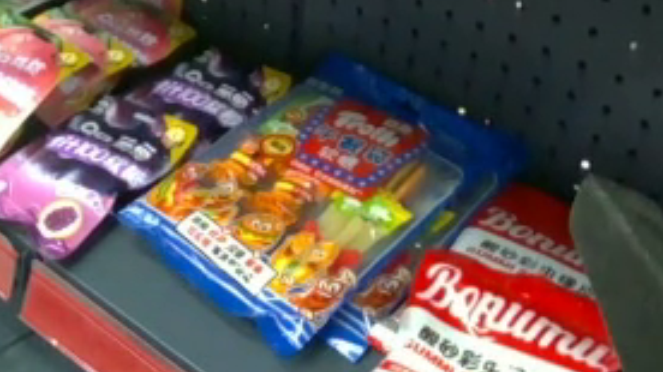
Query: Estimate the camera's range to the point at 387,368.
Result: Close to 17.4in.
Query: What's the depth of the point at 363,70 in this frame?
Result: The camera is 24.7in from the point at 363,70.
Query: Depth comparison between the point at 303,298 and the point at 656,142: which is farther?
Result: That's the point at 656,142.
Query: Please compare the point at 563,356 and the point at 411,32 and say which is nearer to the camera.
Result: The point at 563,356 is nearer.
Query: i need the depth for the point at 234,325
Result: I'd estimate 19.3in.
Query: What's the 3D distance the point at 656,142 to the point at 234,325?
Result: Close to 11.7in.
